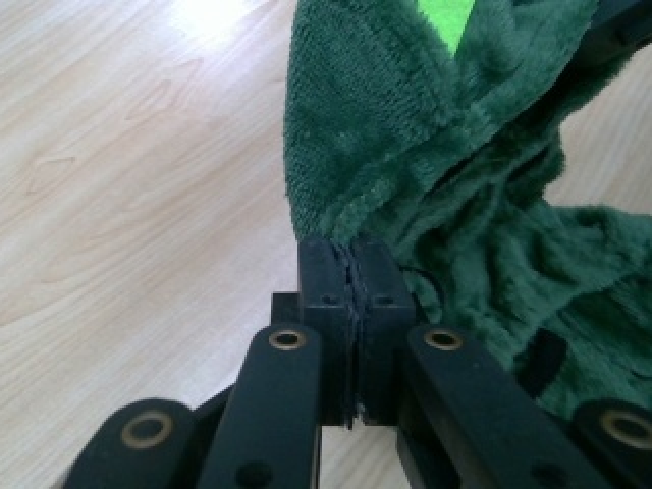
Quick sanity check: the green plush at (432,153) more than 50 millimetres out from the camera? Yep
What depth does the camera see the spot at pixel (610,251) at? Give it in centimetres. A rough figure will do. About 19 centimetres
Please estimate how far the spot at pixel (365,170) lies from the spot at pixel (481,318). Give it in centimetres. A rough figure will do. About 11 centimetres
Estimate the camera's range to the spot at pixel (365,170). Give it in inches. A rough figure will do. About 4 inches
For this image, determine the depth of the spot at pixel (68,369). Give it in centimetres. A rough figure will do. About 19 centimetres
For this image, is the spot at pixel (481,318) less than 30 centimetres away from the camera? Yep
